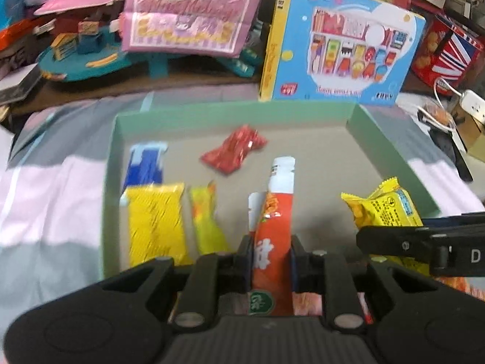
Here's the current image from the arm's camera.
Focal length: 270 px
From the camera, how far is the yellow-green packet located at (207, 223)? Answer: 26.8 centimetres
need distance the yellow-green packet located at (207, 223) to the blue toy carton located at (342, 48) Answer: 40.3 centimetres
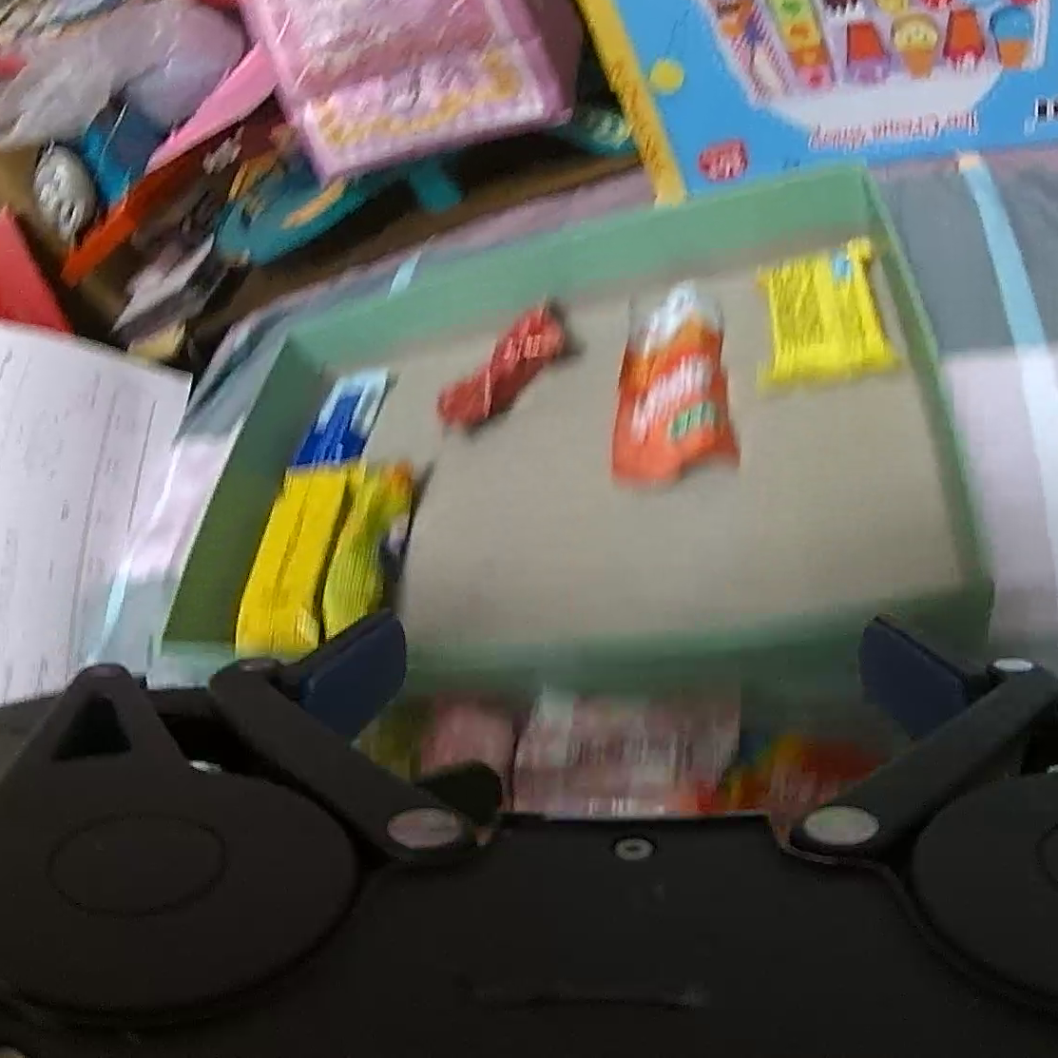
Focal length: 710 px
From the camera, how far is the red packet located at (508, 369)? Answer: 37.6 centimetres
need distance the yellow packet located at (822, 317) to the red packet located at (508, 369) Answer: 16.7 centimetres
